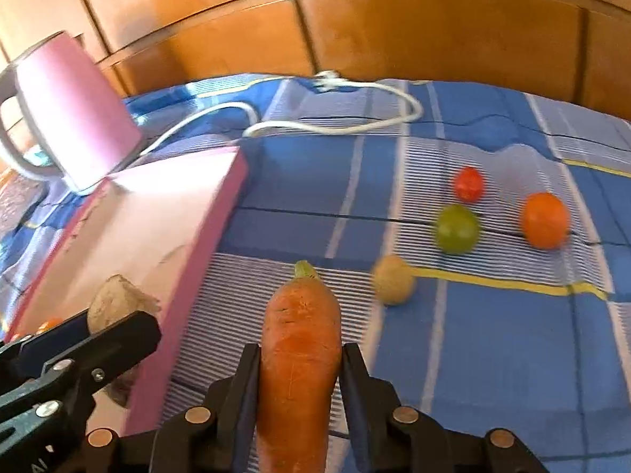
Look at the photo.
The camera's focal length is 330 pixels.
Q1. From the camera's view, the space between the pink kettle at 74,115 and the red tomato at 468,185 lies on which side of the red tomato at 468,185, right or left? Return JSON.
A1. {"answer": "left"}

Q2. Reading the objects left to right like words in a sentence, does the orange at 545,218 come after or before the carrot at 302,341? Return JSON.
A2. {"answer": "after"}

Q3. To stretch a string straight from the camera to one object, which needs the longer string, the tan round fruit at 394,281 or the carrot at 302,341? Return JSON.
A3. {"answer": "the tan round fruit"}

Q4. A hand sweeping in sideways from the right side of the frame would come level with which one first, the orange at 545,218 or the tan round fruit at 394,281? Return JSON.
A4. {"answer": "the orange"}

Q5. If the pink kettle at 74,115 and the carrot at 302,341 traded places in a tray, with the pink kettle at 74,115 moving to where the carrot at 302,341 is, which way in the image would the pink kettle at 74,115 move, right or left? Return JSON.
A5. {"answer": "right"}

